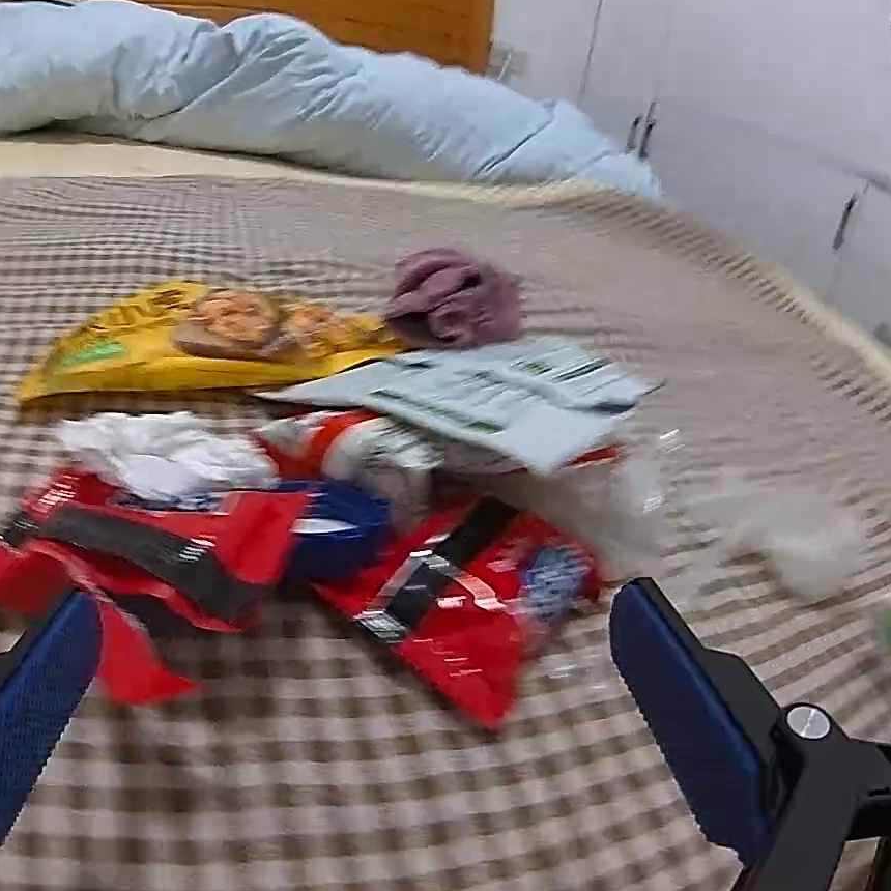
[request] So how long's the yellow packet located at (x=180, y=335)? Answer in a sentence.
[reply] The longest visible dimension of the yellow packet located at (x=180, y=335) is 0.165 m.
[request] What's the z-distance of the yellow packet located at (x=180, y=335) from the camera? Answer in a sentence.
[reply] From where the picture was taken, the yellow packet located at (x=180, y=335) is about 0.284 m away.
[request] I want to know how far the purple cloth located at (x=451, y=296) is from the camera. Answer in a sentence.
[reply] From the viewpoint of this photo, the purple cloth located at (x=451, y=296) is 0.301 m away.
